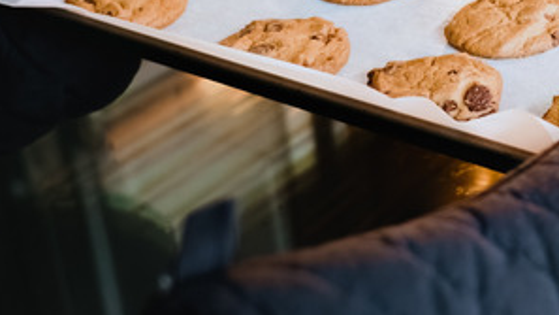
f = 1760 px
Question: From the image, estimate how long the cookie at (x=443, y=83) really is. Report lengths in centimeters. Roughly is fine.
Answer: 7 cm

